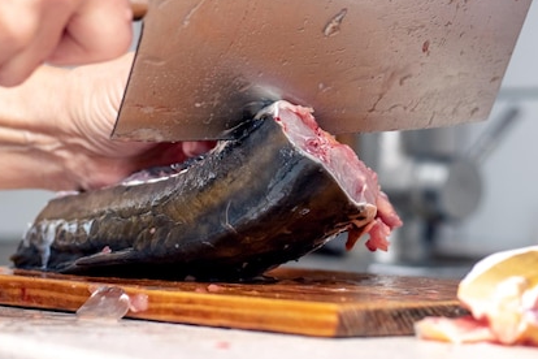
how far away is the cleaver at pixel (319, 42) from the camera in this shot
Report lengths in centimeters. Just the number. 95.9
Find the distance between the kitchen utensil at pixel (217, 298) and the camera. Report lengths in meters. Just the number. 0.876
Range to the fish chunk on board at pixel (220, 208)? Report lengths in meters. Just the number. 0.958
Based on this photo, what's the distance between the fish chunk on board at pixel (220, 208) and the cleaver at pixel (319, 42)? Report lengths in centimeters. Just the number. 9.5
